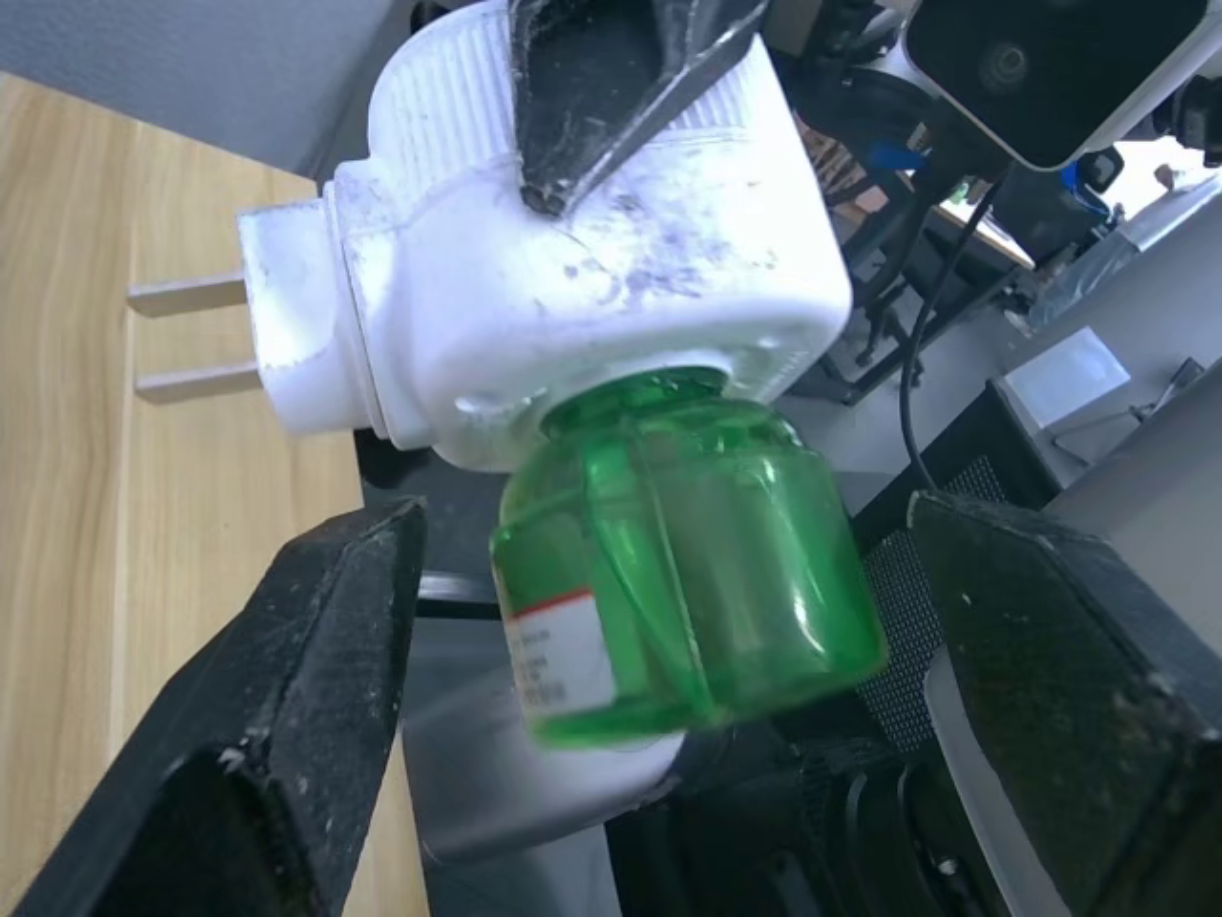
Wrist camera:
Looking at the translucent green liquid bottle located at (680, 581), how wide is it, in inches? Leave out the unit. 1.7
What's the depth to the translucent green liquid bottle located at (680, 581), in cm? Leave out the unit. 8.1
